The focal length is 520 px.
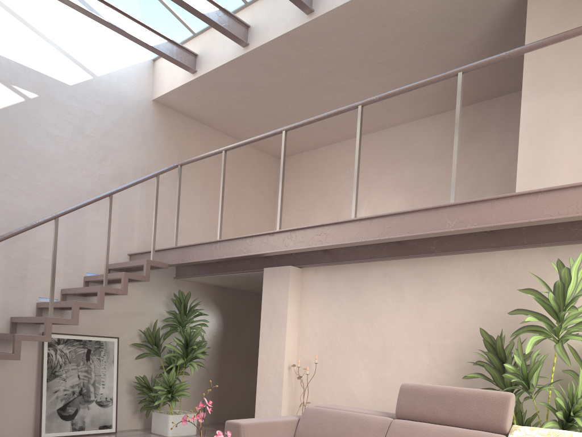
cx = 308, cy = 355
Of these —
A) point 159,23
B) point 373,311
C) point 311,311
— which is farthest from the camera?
point 159,23

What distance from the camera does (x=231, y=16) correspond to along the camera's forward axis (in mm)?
5274

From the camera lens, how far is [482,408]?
127 inches

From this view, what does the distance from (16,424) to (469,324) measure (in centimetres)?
481

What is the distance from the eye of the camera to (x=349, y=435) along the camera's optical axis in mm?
3705

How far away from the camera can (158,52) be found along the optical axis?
5.67 m

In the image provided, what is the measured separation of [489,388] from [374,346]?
1.35 m

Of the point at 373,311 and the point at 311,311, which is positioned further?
the point at 311,311

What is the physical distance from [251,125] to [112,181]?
7.04 feet

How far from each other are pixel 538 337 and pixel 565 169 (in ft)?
5.07

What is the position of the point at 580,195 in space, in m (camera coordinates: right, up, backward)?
(1.64, 0.97, -3.11)

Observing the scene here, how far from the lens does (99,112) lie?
20.2ft

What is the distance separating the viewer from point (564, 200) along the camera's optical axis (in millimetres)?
3170

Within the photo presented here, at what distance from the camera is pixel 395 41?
16.8ft

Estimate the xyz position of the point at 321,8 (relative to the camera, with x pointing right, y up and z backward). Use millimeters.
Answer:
(120, 3231, -4788)

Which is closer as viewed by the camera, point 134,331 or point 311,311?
point 311,311

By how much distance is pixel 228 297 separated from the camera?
306 inches

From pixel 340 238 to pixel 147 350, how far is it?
11.6 feet

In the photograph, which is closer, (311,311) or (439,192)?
(311,311)

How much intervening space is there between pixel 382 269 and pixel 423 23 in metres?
2.32

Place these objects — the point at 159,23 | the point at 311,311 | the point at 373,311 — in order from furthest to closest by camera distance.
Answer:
the point at 159,23 → the point at 311,311 → the point at 373,311

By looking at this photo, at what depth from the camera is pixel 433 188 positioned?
6.56m

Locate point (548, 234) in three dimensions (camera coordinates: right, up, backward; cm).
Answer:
(181, 92, -389)
